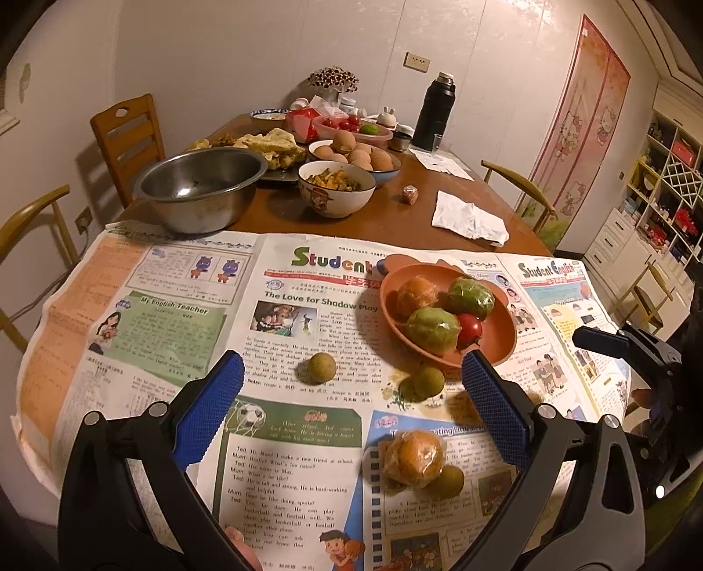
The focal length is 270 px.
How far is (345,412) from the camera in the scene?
19.2 centimetres

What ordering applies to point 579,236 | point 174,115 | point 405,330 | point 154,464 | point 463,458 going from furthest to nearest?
point 579,236 → point 174,115 → point 405,330 → point 463,458 → point 154,464

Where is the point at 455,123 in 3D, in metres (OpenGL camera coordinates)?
(0.538, 0.805, -1.147)

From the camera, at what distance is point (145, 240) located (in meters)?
0.282

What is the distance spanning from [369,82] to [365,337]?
1.157 meters

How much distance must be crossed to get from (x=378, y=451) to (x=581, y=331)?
0.594ft

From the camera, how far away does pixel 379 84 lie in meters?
0.963

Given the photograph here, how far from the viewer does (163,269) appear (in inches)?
10.13

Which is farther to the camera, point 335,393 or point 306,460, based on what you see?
point 335,393

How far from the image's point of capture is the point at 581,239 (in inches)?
81.88

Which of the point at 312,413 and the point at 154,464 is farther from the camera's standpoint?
the point at 312,413

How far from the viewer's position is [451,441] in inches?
7.22

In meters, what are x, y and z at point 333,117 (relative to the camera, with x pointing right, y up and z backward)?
(-0.048, 0.451, -0.652)

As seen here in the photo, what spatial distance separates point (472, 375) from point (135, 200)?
0.519 metres

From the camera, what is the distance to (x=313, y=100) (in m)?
0.586

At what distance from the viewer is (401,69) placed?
91.7 cm

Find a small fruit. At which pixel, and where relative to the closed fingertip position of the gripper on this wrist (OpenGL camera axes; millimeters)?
(446, 482), offset (67, -107, -11)

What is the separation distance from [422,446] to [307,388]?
9.9 cm
